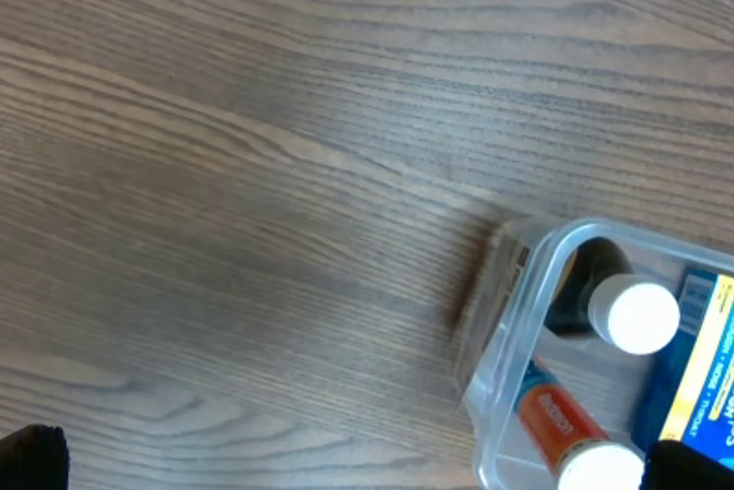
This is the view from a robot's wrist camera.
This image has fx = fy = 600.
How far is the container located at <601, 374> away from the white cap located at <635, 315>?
144 mm.

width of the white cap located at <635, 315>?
34 mm.

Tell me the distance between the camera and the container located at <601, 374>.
366 mm.

